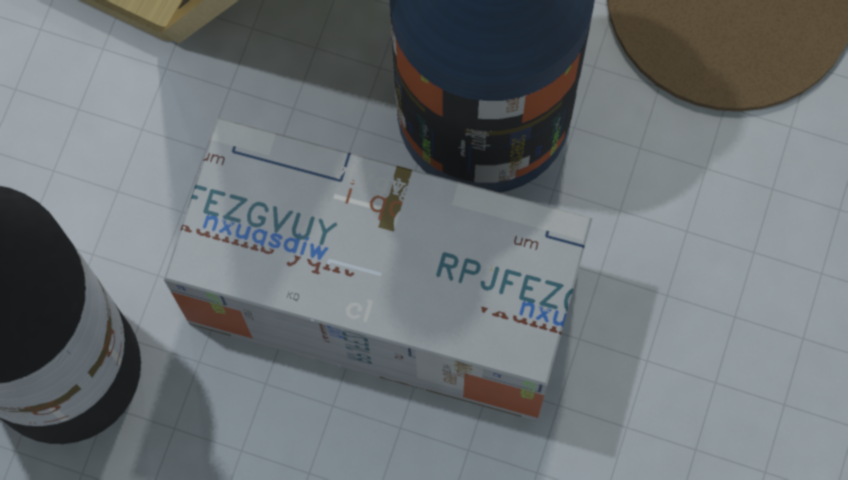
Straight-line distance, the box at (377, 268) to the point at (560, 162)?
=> Around 11.6 cm
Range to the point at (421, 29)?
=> Around 60.6 cm
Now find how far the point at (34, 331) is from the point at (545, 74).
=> Around 18.6 cm
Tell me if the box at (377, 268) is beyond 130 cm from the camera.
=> No
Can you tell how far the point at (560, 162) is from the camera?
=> Around 73.1 cm
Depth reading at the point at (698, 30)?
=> Around 74.1 cm
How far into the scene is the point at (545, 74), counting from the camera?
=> Around 61.5 cm
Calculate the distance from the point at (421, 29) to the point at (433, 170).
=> Around 12.1 cm
